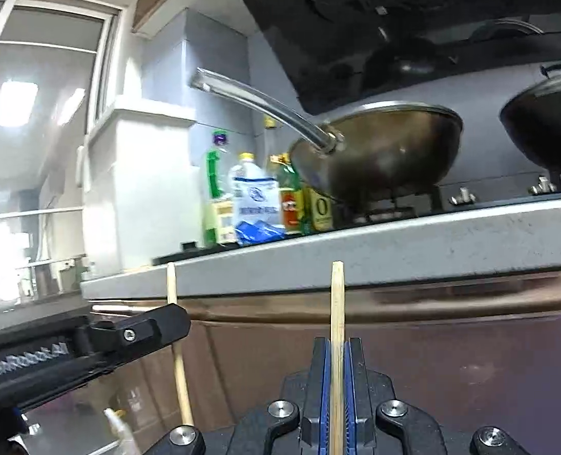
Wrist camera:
the point at (464, 442) camera depth (centimeters):
6
the point at (163, 367) camera distance (centimeters):
48
the point at (322, 257) z distance from camera (centimeters):
27
